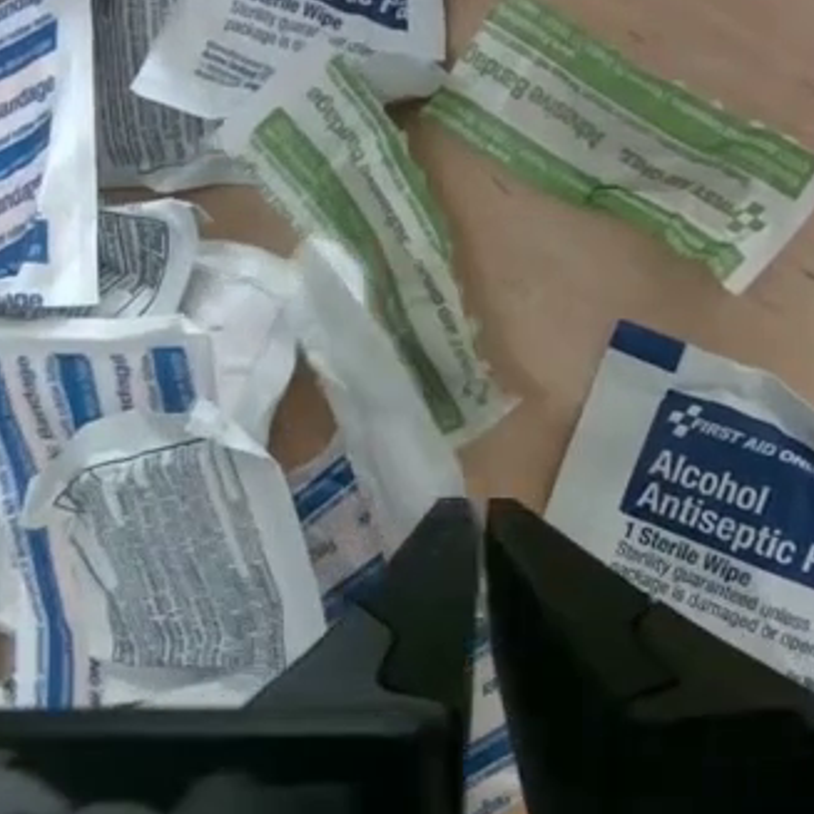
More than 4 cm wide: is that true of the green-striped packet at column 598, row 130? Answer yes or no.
no
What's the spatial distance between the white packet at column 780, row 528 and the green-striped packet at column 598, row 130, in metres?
about 0.059 m
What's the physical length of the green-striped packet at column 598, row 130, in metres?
about 0.052 m
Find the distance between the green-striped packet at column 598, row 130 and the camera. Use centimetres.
about 11.3 cm
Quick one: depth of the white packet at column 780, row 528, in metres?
about 0.107 m
